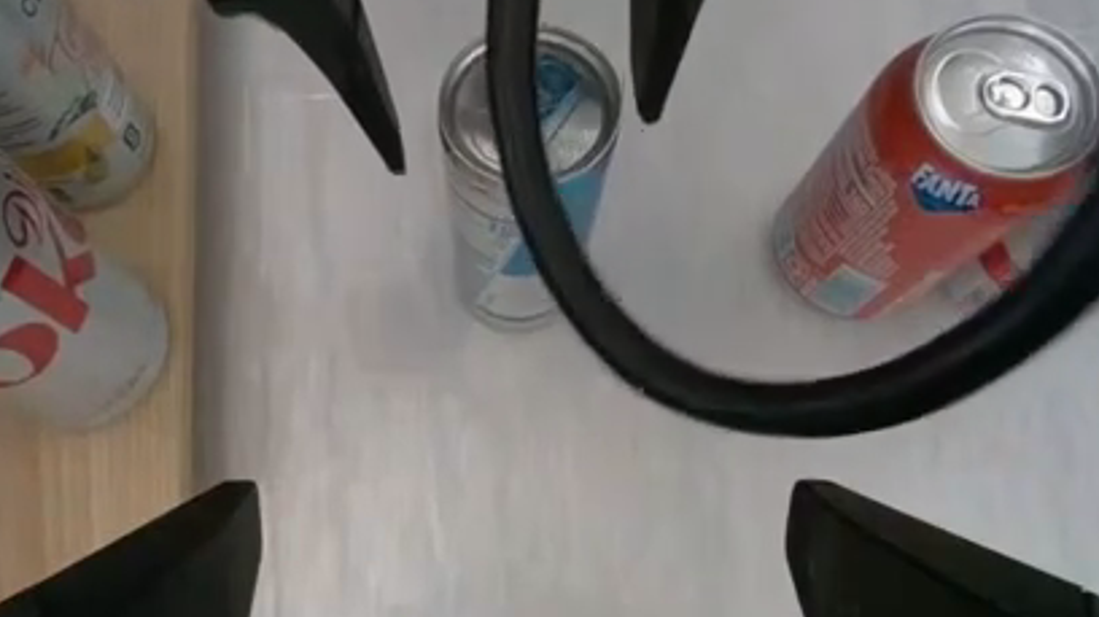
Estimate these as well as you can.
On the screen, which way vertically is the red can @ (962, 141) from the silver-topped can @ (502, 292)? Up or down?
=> up
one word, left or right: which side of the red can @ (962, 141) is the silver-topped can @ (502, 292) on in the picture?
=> left
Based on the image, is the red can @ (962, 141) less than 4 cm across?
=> nope
